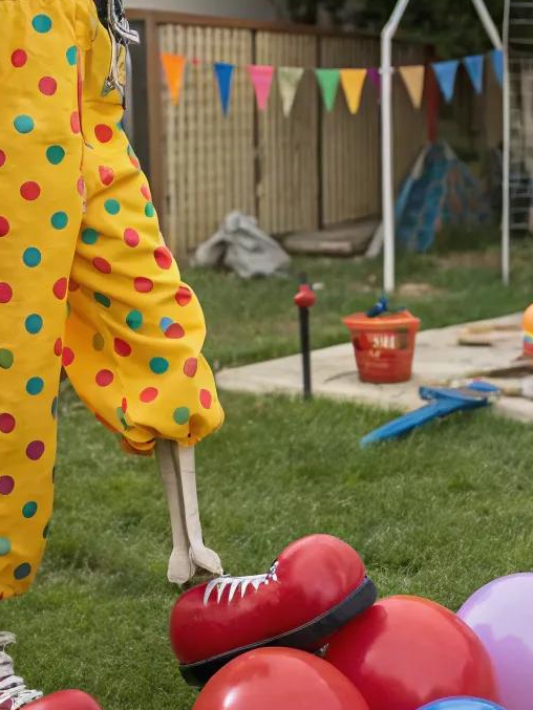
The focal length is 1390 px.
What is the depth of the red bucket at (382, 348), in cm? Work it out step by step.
Endpoints: (344, 325), (419, 325)
Real size ≈ 30.8 cm
Size in the image = 419 − 344 = 75 px
Distance from the camera = focal length × real size ÷ size in the image = 1390 × 30.8 ÷ 75 = 570.8 cm
